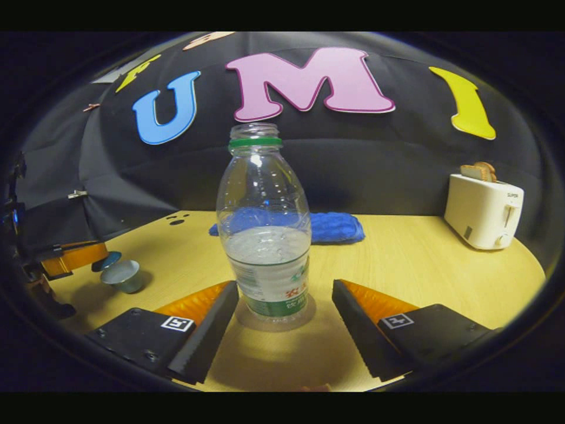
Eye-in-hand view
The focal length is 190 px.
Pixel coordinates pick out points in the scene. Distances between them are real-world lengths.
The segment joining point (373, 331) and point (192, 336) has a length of 8.5 centimetres.
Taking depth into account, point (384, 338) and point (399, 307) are 3.3 centimetres apart.
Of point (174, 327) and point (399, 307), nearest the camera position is point (174, 327).
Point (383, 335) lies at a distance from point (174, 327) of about 9.5 centimetres.
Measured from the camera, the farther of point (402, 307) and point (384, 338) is point (402, 307).
